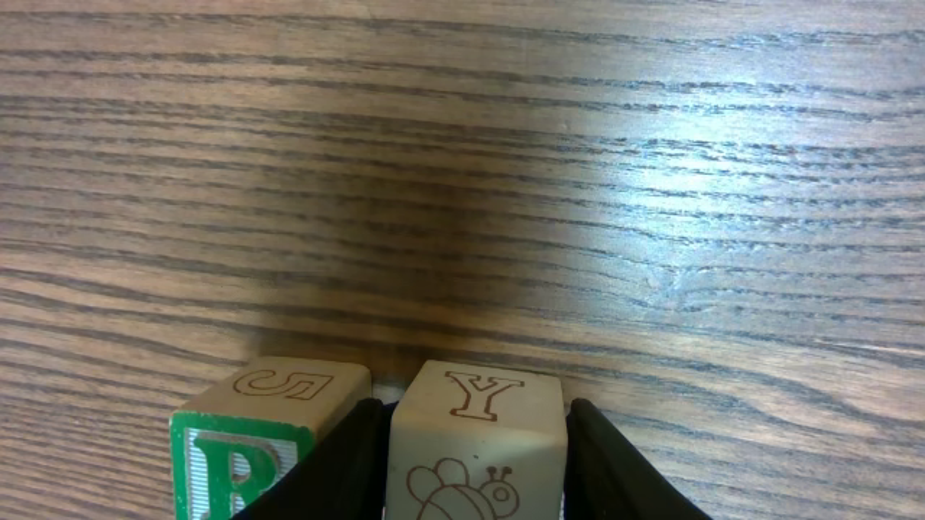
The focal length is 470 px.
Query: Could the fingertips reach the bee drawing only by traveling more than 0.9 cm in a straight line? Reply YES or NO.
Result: YES
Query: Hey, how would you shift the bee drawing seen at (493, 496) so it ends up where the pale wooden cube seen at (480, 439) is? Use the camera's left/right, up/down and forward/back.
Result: left: 0.2 cm, up: 1.0 cm, back: 0.1 cm
